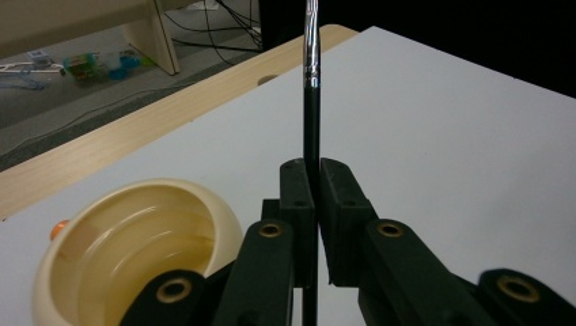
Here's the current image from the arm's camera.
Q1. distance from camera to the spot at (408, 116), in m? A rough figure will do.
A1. 0.38

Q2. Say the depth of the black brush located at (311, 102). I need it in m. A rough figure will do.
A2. 0.09

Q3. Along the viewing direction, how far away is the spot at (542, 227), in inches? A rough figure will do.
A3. 11

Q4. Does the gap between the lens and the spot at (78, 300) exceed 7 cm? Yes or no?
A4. Yes.

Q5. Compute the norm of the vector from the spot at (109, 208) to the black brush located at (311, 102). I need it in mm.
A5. 146

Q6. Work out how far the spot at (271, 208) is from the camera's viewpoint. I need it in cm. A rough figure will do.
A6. 9

